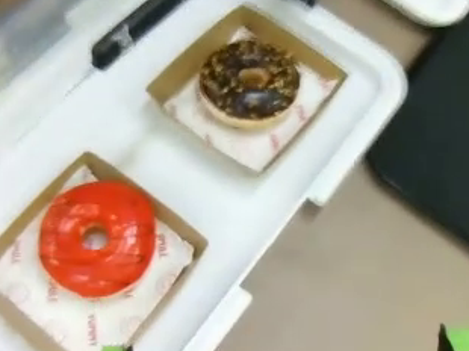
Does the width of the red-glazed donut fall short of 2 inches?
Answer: Nope.
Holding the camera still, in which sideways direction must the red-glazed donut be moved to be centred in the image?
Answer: Right.
